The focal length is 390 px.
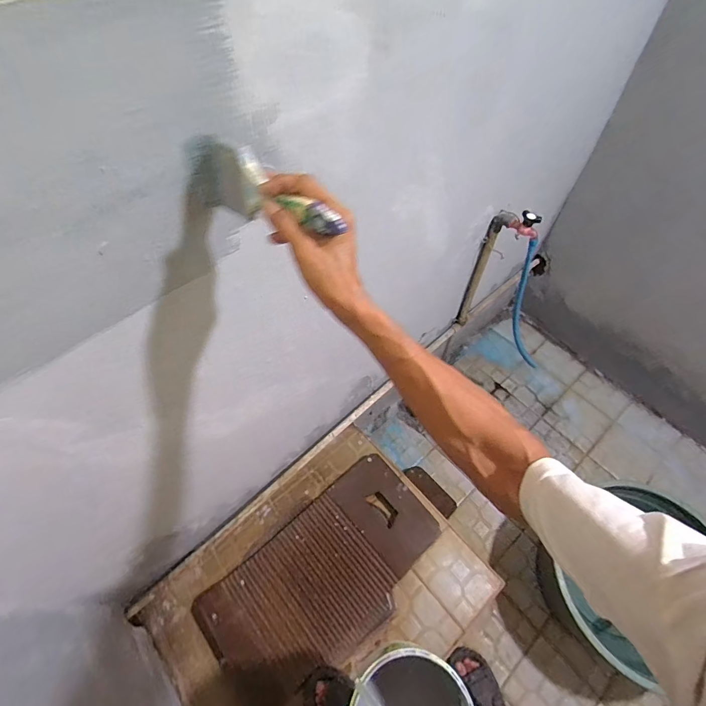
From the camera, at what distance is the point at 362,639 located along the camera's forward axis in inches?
40.53

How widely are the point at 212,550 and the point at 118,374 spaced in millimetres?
804

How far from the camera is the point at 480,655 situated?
1192 millimetres

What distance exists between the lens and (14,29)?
0.264 metres

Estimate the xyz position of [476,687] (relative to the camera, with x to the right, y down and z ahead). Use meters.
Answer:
(0.356, 0.966, 1.118)

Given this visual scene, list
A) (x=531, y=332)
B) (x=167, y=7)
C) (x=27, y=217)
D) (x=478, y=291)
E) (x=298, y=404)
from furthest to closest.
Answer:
(x=531, y=332) → (x=478, y=291) → (x=298, y=404) → (x=27, y=217) → (x=167, y=7)

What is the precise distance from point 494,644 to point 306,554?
669 millimetres

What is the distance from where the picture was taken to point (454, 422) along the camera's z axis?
372 mm

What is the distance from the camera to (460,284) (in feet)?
4.003

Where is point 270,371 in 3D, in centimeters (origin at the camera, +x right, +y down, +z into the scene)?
(-16.9, 3.8, 79.9)

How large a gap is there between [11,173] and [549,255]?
64.20 inches

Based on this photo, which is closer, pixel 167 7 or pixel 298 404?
pixel 167 7

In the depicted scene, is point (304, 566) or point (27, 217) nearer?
point (27, 217)

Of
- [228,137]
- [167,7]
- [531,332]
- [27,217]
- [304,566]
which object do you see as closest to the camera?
[167,7]

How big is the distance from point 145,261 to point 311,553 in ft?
3.209

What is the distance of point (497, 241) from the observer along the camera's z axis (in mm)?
1086

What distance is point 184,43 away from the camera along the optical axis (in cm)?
33.4

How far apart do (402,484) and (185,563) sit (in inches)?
26.14

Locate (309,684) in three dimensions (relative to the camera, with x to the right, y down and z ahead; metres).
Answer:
(-0.109, 0.822, 0.962)

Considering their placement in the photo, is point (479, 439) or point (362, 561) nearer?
point (479, 439)

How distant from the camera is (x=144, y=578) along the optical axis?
94.0cm

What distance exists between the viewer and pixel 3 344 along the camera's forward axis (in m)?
0.396

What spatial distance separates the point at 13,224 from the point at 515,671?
1588mm
